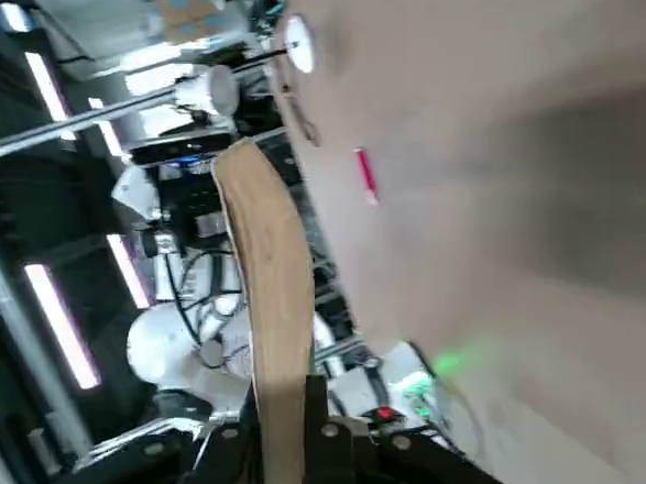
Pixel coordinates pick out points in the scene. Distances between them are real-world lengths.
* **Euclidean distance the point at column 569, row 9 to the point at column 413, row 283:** 65.1 cm
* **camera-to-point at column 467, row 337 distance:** 78.3 cm
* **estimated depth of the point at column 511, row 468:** 81.0 cm
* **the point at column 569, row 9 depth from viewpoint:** 36.6 cm
